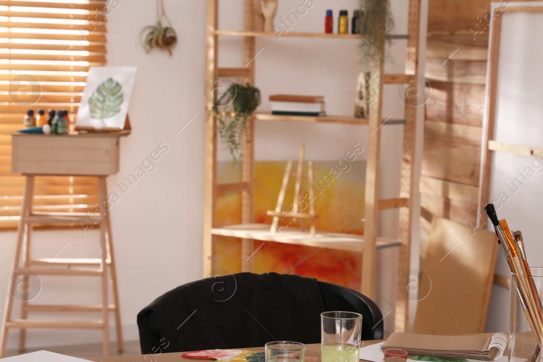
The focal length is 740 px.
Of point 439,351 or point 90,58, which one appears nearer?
point 439,351

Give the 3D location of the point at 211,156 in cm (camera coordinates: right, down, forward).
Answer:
(-29, -12, 366)

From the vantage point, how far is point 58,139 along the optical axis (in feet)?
10.9

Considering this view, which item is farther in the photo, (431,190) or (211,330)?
(431,190)

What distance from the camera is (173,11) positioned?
3.80 metres

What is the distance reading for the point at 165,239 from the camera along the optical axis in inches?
154

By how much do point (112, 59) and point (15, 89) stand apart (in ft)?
1.58

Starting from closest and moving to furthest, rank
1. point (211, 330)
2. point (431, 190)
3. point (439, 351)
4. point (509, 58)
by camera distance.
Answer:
point (439, 351) < point (211, 330) < point (509, 58) < point (431, 190)

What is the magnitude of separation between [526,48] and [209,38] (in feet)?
4.93

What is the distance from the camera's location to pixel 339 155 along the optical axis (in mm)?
3899

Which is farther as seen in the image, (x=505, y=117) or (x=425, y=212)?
(x=425, y=212)

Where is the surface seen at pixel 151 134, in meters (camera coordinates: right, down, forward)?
(-0.61, -0.24, 3.84)

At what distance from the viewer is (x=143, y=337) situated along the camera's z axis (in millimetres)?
1792

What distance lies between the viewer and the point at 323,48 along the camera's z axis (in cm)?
389

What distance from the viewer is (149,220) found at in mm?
3889

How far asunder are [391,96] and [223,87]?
86 centimetres

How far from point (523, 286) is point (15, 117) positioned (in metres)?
2.95

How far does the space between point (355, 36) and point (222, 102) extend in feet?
2.51

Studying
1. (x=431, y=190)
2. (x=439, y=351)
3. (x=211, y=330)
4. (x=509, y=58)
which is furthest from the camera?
(x=431, y=190)

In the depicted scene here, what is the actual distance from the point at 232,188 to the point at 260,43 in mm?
766

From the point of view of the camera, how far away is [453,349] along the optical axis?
149 centimetres

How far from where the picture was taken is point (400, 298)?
11.8 feet

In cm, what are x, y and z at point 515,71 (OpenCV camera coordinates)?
(101, -45, 302)
